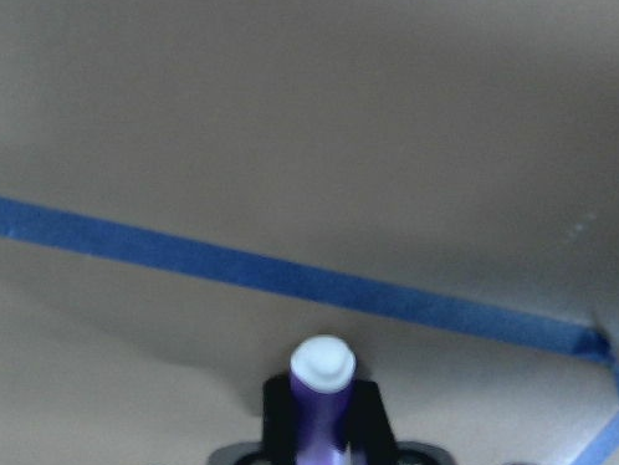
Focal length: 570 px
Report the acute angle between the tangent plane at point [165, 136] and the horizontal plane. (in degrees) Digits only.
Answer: 0
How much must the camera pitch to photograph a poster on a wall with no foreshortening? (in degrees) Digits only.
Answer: 55
